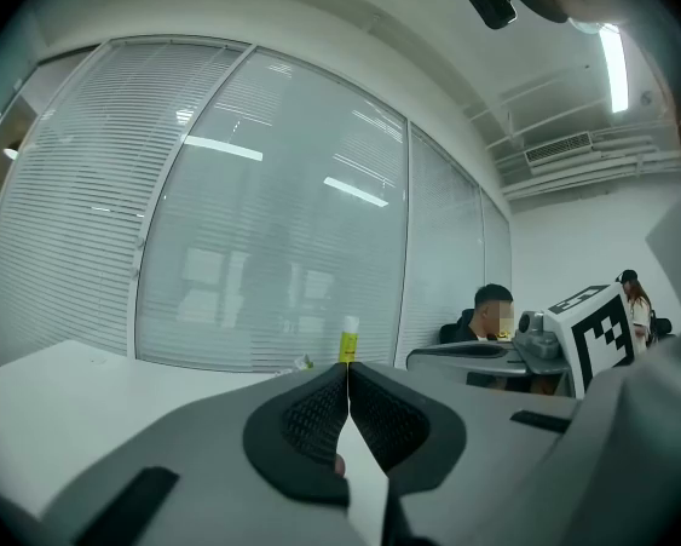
What's the camera depth reading for the spot at pixel (414,263)?

Depth: 0.953 meters.

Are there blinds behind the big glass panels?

Yes, there are.

Would you say the seated person at (494,314) is behind the yellow bottle at (348,342), depth-wise, from the camera's view? Return a boolean.

True

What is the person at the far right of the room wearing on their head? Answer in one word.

Cap

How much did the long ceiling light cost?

The photo can't tell me what the light cost.

Give me the difference in range between the spot at pixel (376,182) and the spot at pixel (197,253), the first being farther.

Roughly 0.357 meters.

